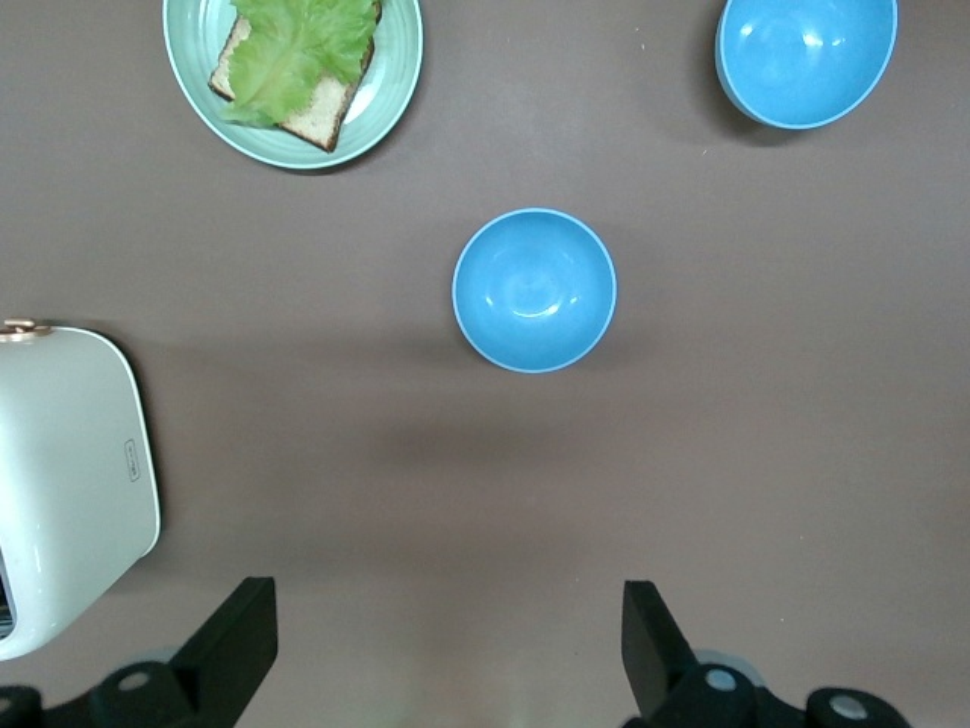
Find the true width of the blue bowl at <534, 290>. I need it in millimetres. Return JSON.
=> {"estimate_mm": 135}
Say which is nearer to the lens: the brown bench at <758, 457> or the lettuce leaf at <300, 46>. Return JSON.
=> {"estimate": "lettuce leaf"}
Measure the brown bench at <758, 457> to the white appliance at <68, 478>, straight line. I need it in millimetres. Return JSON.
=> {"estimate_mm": 601}
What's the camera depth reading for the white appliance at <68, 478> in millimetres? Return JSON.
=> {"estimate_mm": 438}
